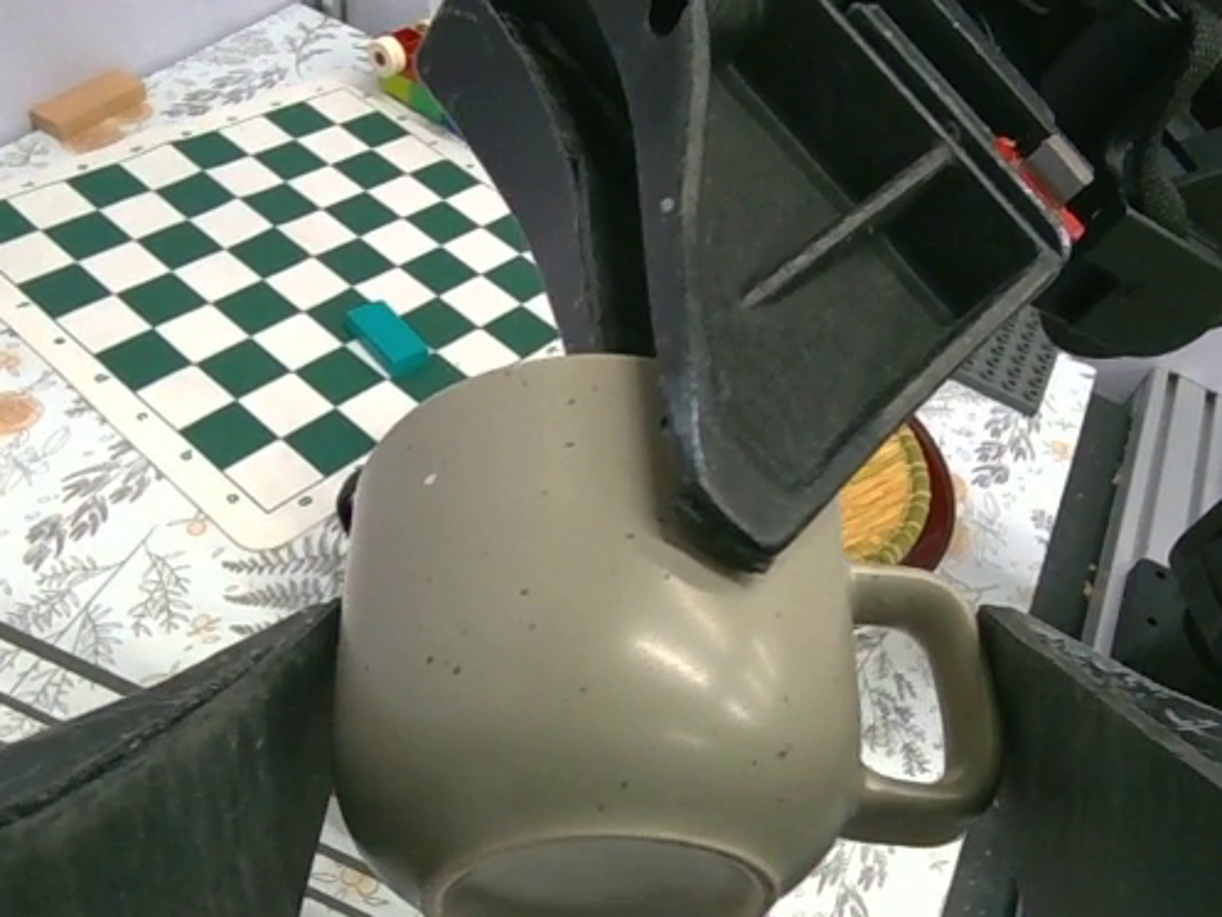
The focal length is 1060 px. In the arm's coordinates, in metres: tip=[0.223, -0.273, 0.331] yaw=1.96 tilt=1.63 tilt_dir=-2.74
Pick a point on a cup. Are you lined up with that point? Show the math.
Cup: pixel (608, 780)
Going straight down, the gripper lands at: (653, 630)
Offset right in the picture ≈ -0.009 m
Offset up in the picture ≈ -0.041 m
Picture right, in the arm's axes = (cos(yaw), sin(yaw)) = (cos(1.96), sin(1.96)) = (-0.379, 0.925)
Picture up, in the arm's axes = (-sin(yaw), cos(yaw)) = (-0.925, -0.379)
Move = offset right * picture right + offset up * picture up = -0.009 * (-0.379, 0.925) + (-0.041) * (-0.925, -0.379) = (0.041, 0.007) m
Target = tip + move = (0.223, -0.273) + (0.041, 0.007) = (0.264, -0.266) m
Length of the move = sqrt(0.041^2 + 0.007^2) = 0.042 m
Lined up (within 0.02 m)? 0.042 >= 0.02, so no
